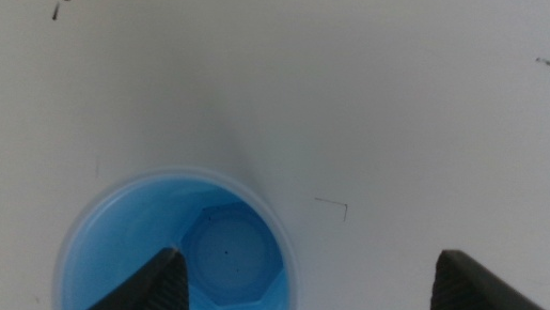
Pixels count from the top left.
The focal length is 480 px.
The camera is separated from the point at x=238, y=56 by 22 centimeters.
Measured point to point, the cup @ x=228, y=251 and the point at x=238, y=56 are 9 centimeters apart.
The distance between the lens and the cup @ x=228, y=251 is 21 centimeters.
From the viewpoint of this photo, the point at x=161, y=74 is 22 centimeters away.
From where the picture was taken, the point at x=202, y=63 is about 22 centimeters away.
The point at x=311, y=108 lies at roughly 21 centimeters from the camera.
